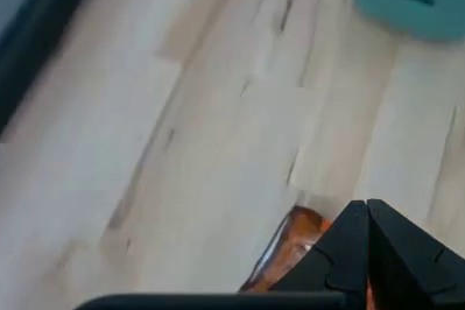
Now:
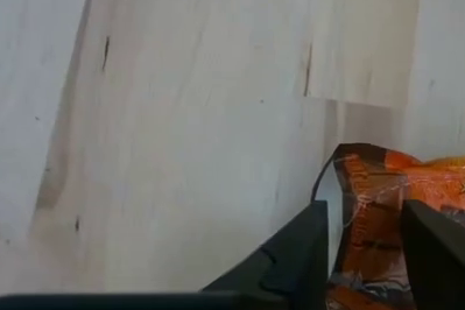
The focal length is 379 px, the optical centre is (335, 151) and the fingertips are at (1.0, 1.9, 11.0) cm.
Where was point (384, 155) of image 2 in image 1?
[321, 222]
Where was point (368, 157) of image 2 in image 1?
[312, 220]
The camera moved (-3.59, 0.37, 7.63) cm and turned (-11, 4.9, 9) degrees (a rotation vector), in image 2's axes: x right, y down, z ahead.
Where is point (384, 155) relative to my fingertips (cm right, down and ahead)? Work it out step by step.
Match in image 1: (321, 222)
Lens distortion: small
Corrected for the turn = (321, 222) rotated by (11, -4.9, -9) degrees = (294, 153)
Parallax in x = 294 − 384 = -90 px
Pixels from centre = 294 − 335 = -41 px
Depth = (focal length × move right − pixels from centre × move ahead) / parallax = (379 × (-3.59) − (-41) × 7.63) / (-90) = (-1360.61 − (-312.83)) / (-90) = -1047.78 / (-90) = 11.6 cm
Right of the camera = (x − centre x) × depth / focal length = (384 − 335) × 11.6 / 379 = 1.5 cm
Down from the camera = (y − centre y) × depth / focal length = (155 − 151) × 11.6 / 379 = 0.1 cm
Offset = (right, down, depth) − fingertips = (1.5, 0.1, 11.6) − (1.0, 1.9, 11.0) = (0.5, -1.8, 0.6) cm
Between the fingers? maybe
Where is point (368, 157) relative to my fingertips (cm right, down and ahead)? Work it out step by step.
Match in image 1: (312, 220)
Lens distortion: small
Corrected for the turn = (312, 220) rotated by (11, -4.9, -9) degrees = (285, 152)
Parallax in x = 285 − 368 = -83 px
Pixels from centre = 285 − 335 = -50 px
Depth = (focal length × move right − pixels from centre × move ahead) / parallax = (379 × (-3.59) − (-50) × 7.63) / (-83) = (-1360.61 − (-381.5)) / (-83) = -979.11 / (-83) = 11.8 cm
Right of the camera = (x − centre x) × depth / focal length = (368 − 335) × 11.8 / 379 = 1.0 cm
Down from the camera = (y − centre y) × depth / focal length = (157 − 151) × 11.8 / 379 = 0.2 cm
Offset = (right, down, depth) − fingertips = (1.0, 0.2, 11.8) − (1.0, 1.9, 11.0) = (0.0, -1.7, 0.8) cm
Between the fingers? maybe
